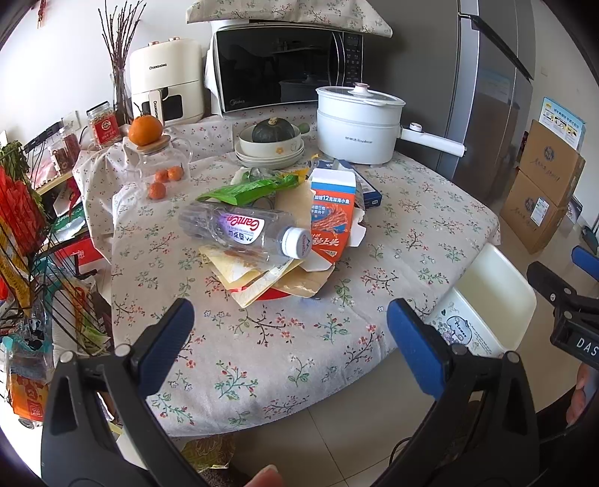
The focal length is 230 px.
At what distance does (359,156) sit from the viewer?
0.516 meters

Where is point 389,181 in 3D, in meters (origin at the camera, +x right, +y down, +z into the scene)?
(0.235, -0.128, 0.495)

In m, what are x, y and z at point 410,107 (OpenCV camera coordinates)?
(0.423, -0.447, 0.633)

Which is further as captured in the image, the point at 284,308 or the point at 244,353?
the point at 284,308

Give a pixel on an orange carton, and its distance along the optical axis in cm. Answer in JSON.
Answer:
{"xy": [331, 215], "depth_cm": 32.8}

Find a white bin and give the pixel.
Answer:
(493, 299)

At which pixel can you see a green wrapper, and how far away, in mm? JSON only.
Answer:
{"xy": [251, 189], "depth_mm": 293}

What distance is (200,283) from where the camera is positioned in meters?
0.302

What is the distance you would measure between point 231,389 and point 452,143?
70.5cm

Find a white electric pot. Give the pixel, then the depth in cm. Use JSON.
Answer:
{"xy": [356, 124], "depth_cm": 46.2}

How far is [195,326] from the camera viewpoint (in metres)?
0.252

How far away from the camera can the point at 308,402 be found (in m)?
0.220

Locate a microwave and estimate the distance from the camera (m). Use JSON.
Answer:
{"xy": [284, 67], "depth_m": 0.517}

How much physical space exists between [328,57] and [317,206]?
534mm

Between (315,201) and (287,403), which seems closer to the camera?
(287,403)

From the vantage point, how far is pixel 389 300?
273mm

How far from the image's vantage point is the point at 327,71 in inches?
22.38

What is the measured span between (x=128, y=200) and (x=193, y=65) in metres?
0.431

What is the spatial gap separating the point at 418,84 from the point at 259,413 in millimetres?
908

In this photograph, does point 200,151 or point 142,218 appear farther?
point 200,151

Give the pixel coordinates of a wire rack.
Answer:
[26, 244]

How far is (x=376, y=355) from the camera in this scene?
0.812 feet

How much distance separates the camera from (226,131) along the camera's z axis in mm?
600
